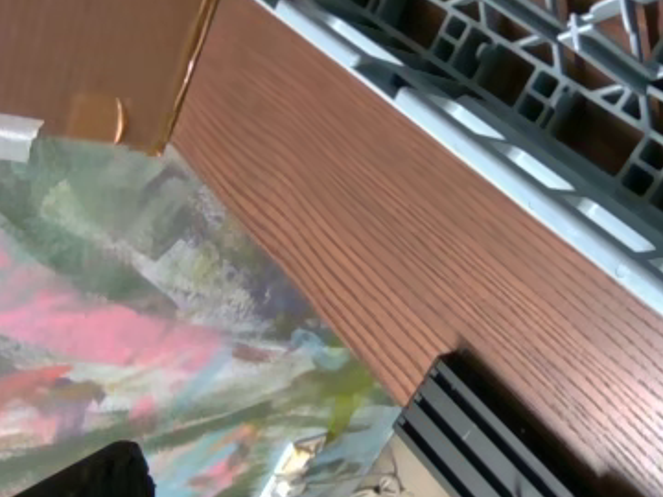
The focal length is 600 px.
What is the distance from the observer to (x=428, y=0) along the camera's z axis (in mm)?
354

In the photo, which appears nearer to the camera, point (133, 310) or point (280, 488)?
point (133, 310)

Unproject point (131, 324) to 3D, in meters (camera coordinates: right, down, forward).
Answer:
(-0.228, 0.090, 0.730)

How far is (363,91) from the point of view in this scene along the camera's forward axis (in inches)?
16.10

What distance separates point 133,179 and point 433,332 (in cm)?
36.9

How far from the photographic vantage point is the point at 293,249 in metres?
0.457

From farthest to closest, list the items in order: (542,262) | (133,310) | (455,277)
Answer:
(133,310) > (455,277) > (542,262)

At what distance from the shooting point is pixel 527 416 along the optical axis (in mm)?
316

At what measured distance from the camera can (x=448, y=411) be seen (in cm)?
33.3

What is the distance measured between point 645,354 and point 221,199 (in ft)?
1.190

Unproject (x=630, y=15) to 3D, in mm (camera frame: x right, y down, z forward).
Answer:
(139, -109, 265)

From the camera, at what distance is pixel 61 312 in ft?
2.172

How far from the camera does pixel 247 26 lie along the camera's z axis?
1.641ft

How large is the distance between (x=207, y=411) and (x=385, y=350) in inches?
24.01

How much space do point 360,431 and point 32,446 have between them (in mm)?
720

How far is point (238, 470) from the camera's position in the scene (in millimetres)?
1105

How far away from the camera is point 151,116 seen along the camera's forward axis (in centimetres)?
56.8

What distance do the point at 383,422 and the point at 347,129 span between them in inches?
42.60

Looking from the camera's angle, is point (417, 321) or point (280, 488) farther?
point (280, 488)

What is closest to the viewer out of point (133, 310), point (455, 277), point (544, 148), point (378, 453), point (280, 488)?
point (544, 148)

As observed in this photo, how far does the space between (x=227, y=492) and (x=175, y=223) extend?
676 millimetres

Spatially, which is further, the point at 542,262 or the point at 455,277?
the point at 455,277

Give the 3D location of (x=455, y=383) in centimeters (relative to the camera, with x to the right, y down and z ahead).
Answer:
(7.1, 7.6, 33.0)
